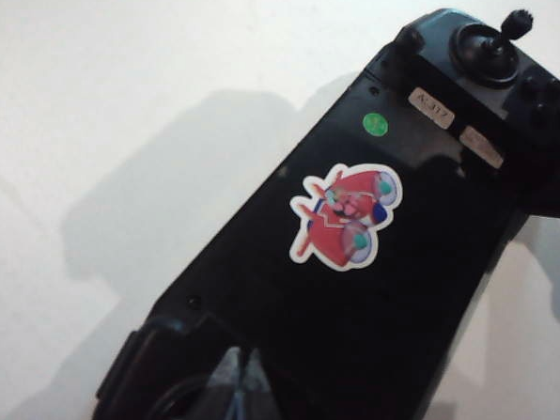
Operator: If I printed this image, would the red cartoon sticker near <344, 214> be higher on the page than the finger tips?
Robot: yes
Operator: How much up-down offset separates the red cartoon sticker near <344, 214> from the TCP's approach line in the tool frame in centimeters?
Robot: 0.6 up
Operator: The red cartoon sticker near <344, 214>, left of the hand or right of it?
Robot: right
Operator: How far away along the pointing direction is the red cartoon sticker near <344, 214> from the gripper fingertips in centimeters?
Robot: 5.6
